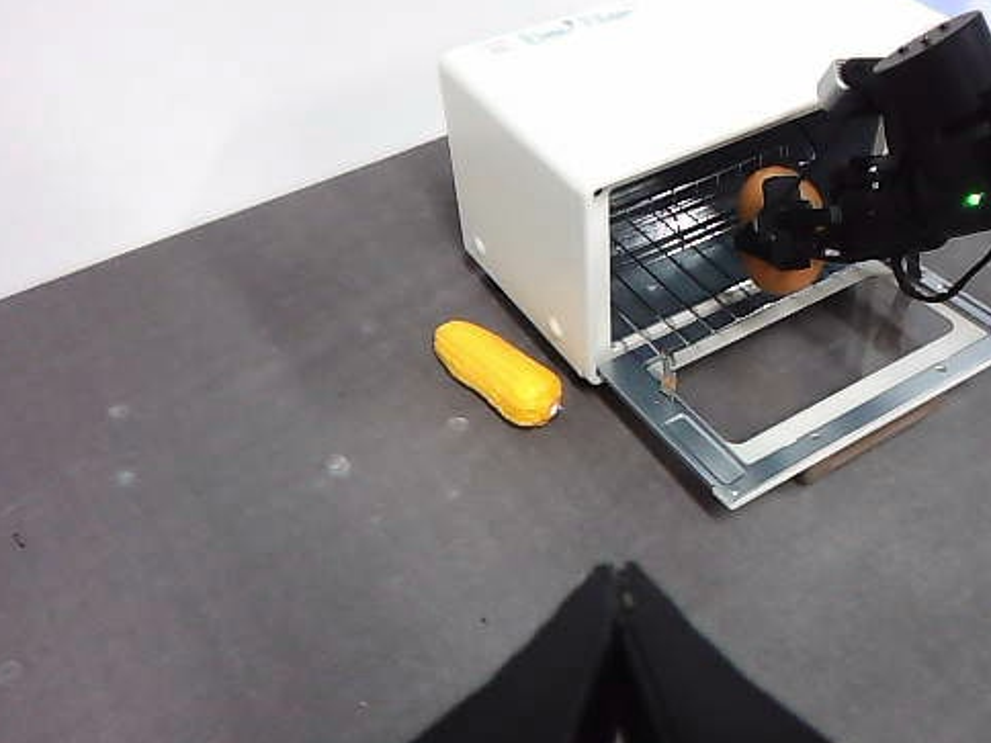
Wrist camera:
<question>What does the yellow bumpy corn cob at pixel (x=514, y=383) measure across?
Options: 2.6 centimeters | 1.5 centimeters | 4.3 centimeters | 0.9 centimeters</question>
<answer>4.3 centimeters</answer>
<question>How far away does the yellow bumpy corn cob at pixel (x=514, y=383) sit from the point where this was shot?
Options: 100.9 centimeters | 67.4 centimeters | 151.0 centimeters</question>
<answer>67.4 centimeters</answer>
